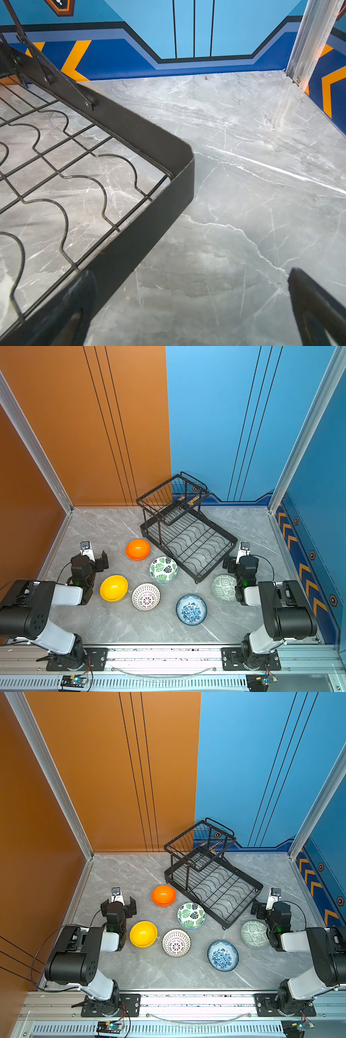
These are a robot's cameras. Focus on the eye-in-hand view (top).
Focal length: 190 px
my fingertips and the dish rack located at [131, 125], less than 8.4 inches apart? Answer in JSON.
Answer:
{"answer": true}
